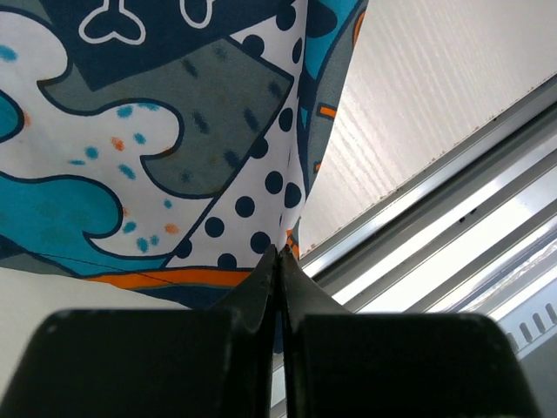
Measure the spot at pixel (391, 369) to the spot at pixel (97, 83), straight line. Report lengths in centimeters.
15.6 centimeters.
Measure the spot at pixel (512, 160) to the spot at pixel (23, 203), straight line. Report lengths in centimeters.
25.2 centimeters.
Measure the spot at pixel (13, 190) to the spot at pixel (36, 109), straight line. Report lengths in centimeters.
3.7 centimeters.
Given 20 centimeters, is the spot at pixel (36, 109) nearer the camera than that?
Yep.
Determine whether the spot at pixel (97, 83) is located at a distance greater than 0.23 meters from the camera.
Nope.
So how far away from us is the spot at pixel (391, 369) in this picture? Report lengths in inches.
1.2 inches.
